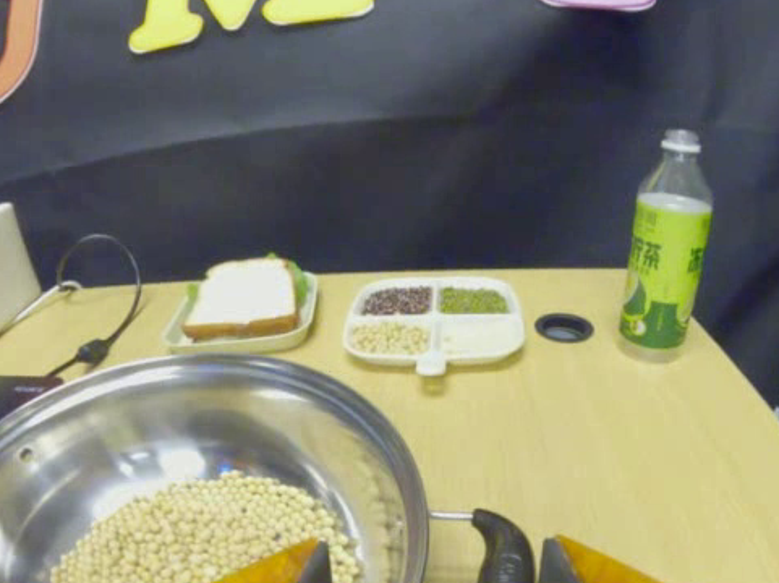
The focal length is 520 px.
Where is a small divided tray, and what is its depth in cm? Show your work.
Location: (463, 337)
Edge pixels: (344, 325), (525, 325)
Span in the image = 525 - 344 = 181 px
Actual span ≈ 16.2 cm
Distance = focal length × actual span / span in the image = 520 × 16.2 / 181 = 46.5 cm
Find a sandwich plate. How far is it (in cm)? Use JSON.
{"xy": [175, 337], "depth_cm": 45.9}
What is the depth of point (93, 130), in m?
0.57
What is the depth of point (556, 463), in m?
0.32
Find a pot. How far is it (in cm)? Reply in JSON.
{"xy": [175, 418], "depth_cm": 28.9}
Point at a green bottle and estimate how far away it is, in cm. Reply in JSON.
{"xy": [671, 208], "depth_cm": 34.8}
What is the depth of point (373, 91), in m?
0.60
